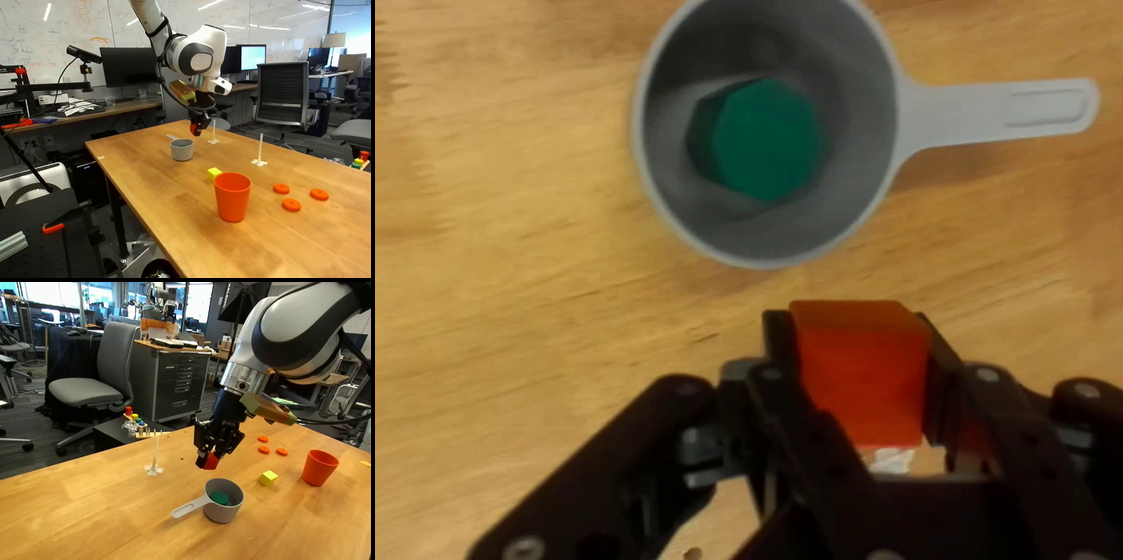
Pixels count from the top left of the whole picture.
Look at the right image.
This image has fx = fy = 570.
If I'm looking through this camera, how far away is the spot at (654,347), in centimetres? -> It's 24.1 centimetres away.
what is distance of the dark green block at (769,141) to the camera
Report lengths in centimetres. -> That's 18.6 centimetres.
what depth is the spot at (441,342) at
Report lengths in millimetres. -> 212 millimetres from the camera.
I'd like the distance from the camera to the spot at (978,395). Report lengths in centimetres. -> I'd estimate 11.8 centimetres.
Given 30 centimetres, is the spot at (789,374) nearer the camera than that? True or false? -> true
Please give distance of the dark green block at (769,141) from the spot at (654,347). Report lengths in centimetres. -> Best guess: 10.3 centimetres.
